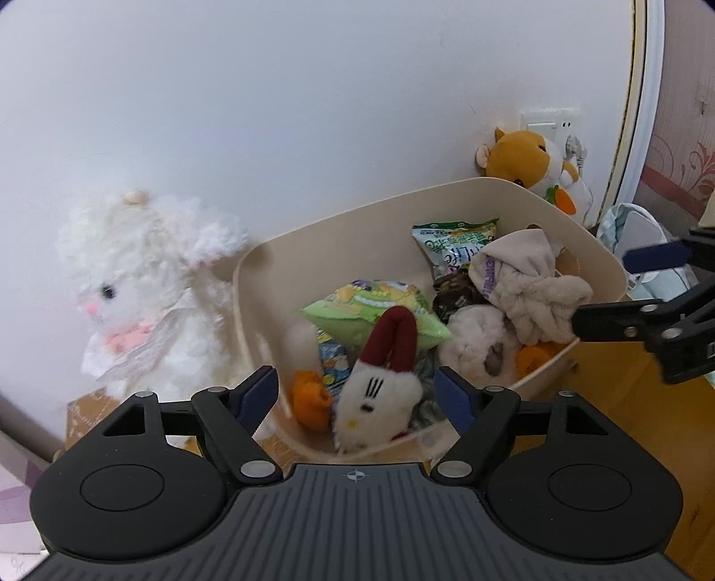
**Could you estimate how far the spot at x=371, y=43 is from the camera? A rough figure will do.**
24 cm

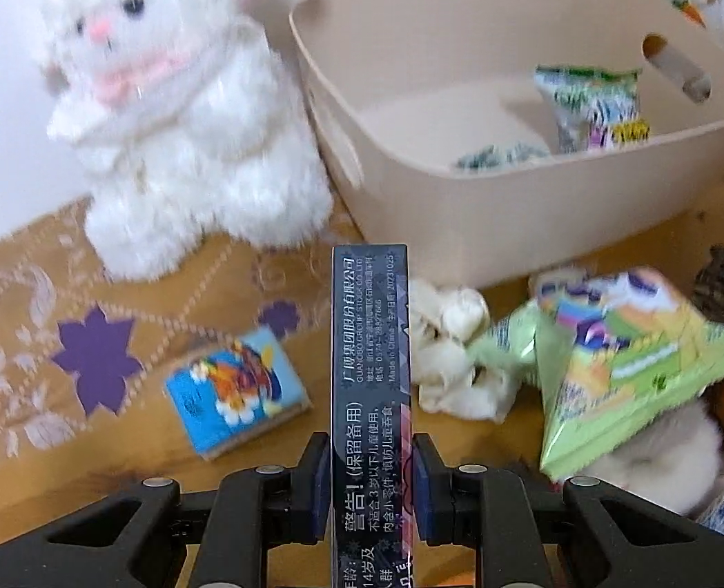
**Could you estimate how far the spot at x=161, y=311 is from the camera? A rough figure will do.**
31 cm

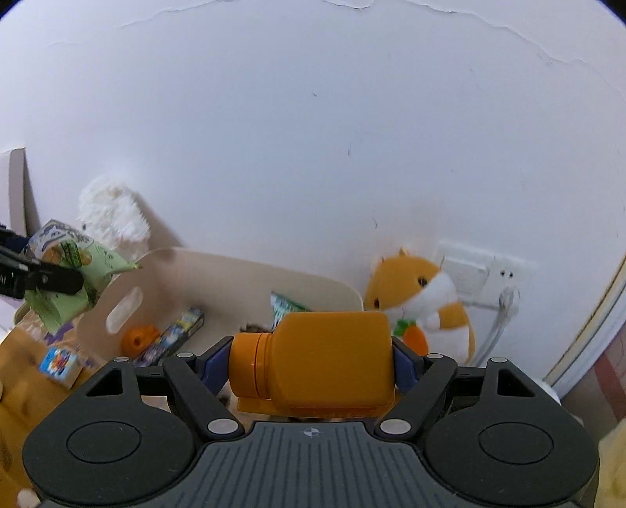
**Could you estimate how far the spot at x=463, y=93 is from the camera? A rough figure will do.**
24 cm

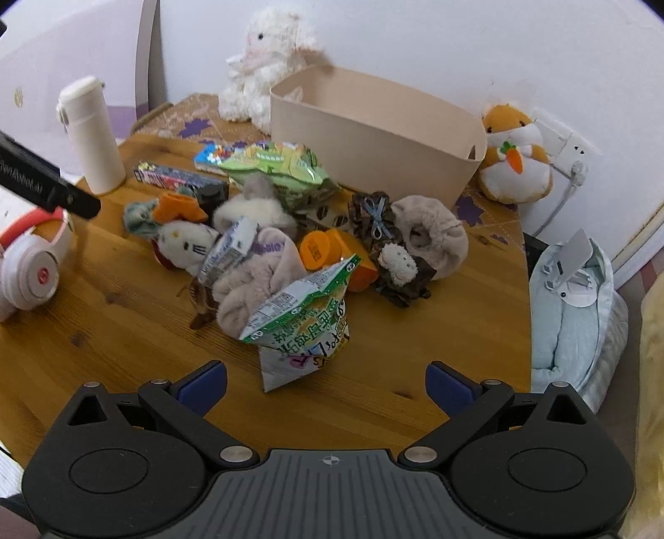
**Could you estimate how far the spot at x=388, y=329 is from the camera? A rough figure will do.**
32 cm

